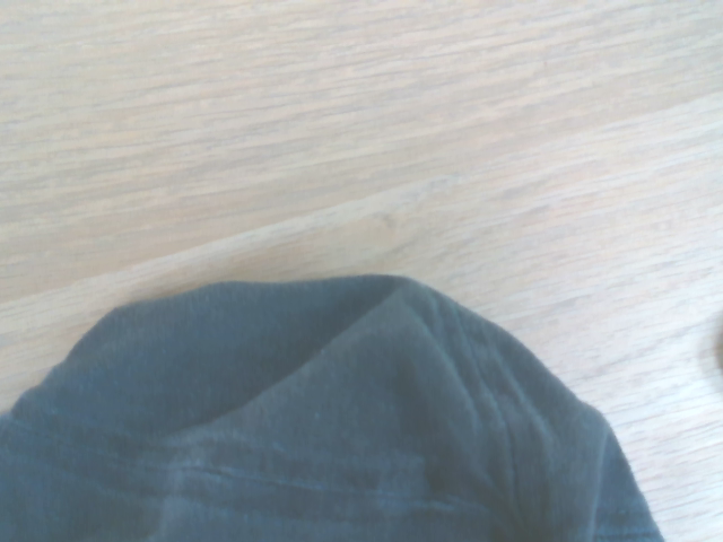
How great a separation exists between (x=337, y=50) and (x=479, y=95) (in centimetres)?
4.5

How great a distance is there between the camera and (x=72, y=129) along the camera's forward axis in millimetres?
194

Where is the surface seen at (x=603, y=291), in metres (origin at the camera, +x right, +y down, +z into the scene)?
(0.073, 0.008, 0.209)

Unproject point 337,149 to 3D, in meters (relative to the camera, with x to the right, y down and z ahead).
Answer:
(-0.008, -0.034, 0.202)

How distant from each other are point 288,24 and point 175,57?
34 mm

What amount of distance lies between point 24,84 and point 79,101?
0.050 feet

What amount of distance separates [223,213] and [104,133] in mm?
40

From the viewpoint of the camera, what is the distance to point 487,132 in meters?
0.207

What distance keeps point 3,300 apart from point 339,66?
0.379ft

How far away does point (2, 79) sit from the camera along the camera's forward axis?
19.2 centimetres

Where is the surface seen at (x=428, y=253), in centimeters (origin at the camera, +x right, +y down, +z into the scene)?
(2.0, -0.3, 20.4)

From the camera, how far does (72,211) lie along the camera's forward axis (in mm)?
193

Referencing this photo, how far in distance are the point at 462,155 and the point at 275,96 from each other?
5.8cm

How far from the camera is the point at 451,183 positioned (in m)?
0.205

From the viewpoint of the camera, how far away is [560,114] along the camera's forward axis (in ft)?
0.689

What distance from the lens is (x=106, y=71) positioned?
196mm

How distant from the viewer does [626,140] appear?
0.695ft

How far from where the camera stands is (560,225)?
20.9 centimetres
